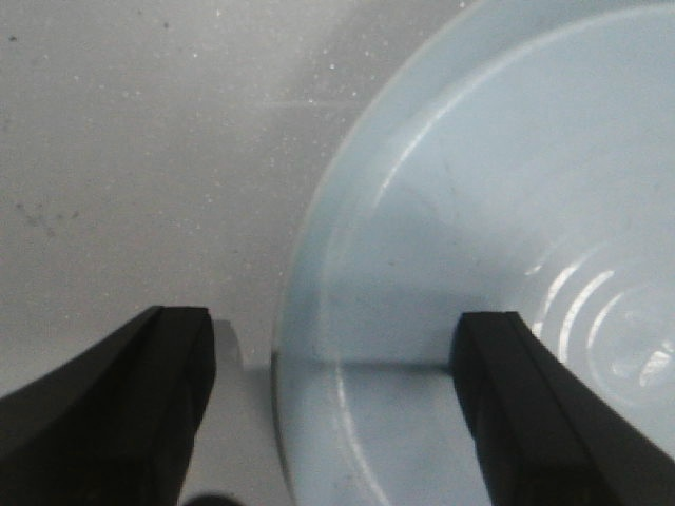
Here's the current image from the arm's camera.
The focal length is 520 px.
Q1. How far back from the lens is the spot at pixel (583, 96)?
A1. 12.1 centimetres.

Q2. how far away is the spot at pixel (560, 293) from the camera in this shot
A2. 12.9 centimetres.

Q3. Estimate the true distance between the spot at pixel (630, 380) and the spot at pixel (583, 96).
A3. 7.2 centimetres.

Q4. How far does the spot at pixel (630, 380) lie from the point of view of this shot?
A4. 13.2 centimetres.

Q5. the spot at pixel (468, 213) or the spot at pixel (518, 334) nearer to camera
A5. The spot at pixel (518, 334).

